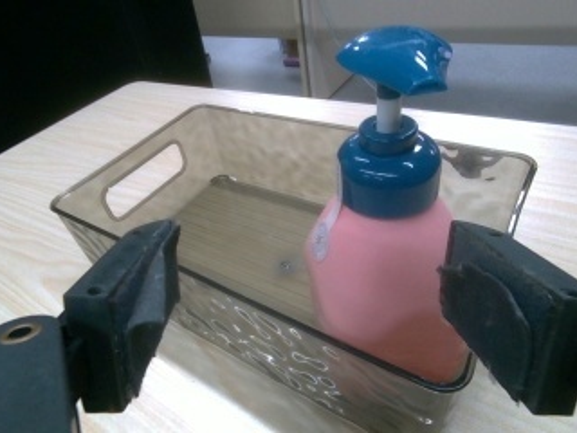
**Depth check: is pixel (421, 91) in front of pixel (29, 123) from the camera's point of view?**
Yes

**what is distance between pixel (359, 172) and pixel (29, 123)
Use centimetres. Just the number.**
120.8

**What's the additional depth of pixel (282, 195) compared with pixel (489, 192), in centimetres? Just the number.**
10.4

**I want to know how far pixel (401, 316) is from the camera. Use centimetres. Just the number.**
15.0

